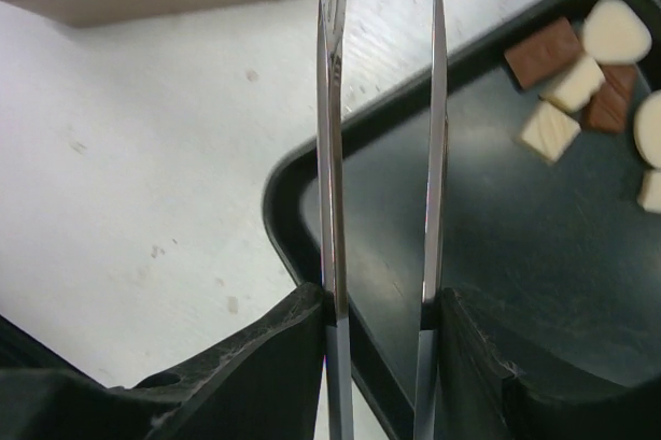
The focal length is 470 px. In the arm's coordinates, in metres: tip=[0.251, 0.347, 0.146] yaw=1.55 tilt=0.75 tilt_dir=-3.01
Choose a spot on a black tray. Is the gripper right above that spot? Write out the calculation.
Black tray: pixel (582, 260)
Going straight down, the gripper lands at: (414, 238)
Offset right in the picture ≈ 0.099 m
Offset up in the picture ≈ -0.011 m
Picture right, in the arm's axes = (cos(yaw), sin(yaw)) = (cos(1.55), sin(1.55)) = (0.021, 1.000)
Picture up, in the arm's axes = (-sin(yaw), cos(yaw)) = (-1.000, 0.021)
Move = offset right × picture right + offset up × picture up = 0.099 × (0.021, 1.000) + (-0.011) × (-1.000, 0.021) = (0.013, 0.099) m
Target = tip + move = (0.251, 0.347) + (0.013, 0.099) = (0.264, 0.446) m
Length of the move = √(0.013² + 0.099²) = 0.100 m
Lined up (within 0.02 m)? 0.100 ≥ 0.02, so no
